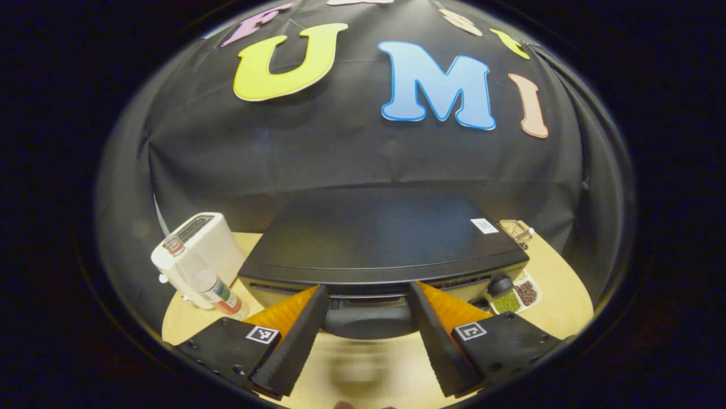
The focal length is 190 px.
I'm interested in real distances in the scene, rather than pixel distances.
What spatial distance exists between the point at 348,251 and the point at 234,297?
0.276 m

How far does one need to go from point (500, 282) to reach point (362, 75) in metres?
0.536

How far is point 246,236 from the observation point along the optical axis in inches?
20.02

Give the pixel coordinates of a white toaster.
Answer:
[207, 244]

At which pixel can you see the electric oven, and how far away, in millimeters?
(385, 238), 203 millimeters

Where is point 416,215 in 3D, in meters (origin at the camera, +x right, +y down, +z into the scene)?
(0.077, 0.013, 0.251)

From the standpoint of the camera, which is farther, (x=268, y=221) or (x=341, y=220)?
(x=268, y=221)

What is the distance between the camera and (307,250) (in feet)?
0.608

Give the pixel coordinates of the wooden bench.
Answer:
[363,363]

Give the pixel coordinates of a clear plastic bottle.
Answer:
[205,278]

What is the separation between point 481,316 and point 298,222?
0.779 feet

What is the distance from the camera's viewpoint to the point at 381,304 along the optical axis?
0.152m

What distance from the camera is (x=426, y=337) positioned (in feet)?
0.263

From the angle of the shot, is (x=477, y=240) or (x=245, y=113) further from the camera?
(x=245, y=113)

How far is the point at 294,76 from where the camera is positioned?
306 mm

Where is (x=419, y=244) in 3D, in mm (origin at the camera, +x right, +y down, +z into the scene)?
(63, 46, 191)

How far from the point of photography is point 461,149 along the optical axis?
43.7cm

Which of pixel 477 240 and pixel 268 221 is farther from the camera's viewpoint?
pixel 268 221

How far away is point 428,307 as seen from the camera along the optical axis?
0.324ft

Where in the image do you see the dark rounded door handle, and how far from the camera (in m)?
(369, 320), 0.120 m

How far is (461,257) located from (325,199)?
23.9 centimetres

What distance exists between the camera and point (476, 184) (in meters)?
0.483
